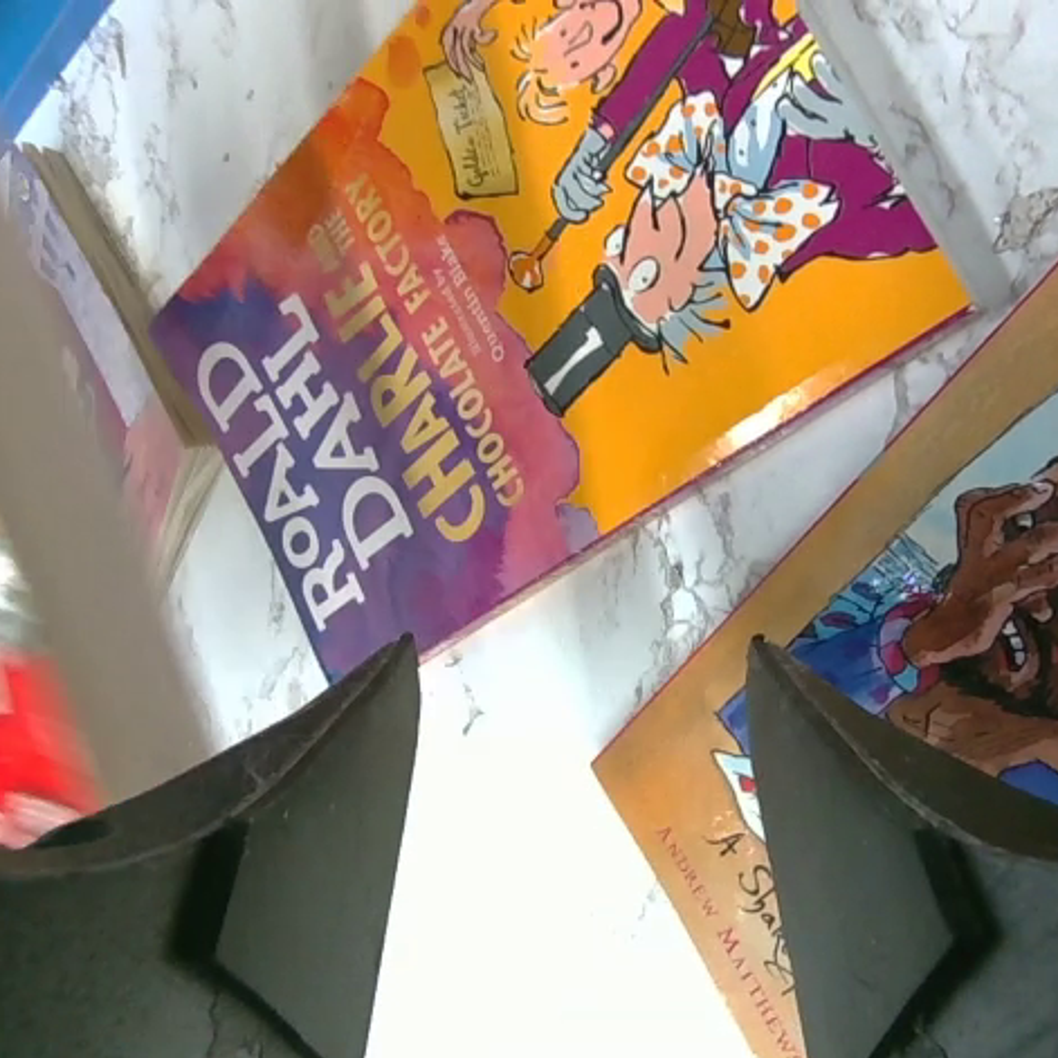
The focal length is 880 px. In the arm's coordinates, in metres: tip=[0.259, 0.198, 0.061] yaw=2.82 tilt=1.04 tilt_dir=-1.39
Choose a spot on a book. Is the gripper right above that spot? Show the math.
Book: pixel (524, 286)
Going straight down, the gripper lands at: (722, 639)
Gap right in the image ≈ -0.040 m
Gap up in the image ≈ 0.077 m
Image right, in the arm's axes = (cos(yaw), sin(yaw)) = (cos(2.82), sin(2.82)) = (-0.949, 0.316)
Image up, in the arm's axes = (-sin(yaw), cos(yaw)) = (-0.316, -0.949)
Move = gap right × image right + gap up × image up = -0.040 × (-0.949, 0.316) + 0.077 × (-0.316, -0.949) = (0.014, -0.086) m
Goal = tip + move = (0.259, 0.198) + (0.014, -0.086) = (0.273, 0.112) m
Distance to move = √(0.014² + (-0.086)²) = 0.087 m
Lined up (within 0.02 m)? 0.087 ≥ 0.02, so no
